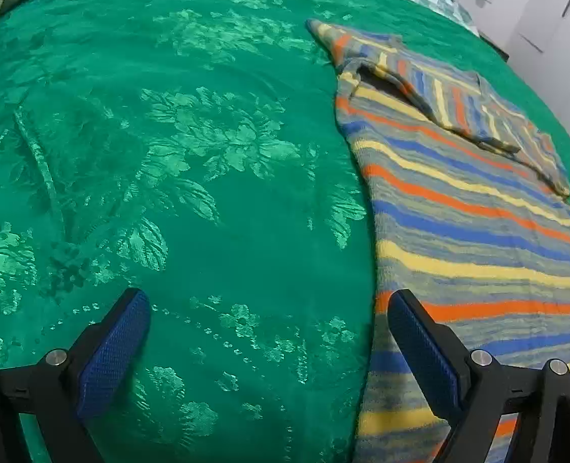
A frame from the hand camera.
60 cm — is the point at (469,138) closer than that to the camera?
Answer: yep
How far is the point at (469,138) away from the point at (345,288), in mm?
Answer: around 236 mm
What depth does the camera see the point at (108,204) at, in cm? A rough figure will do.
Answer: around 13 cm
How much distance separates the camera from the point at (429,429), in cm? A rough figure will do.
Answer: around 11 cm
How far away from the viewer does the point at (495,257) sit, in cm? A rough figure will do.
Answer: around 18 cm
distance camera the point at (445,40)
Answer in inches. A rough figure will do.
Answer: around 21 in
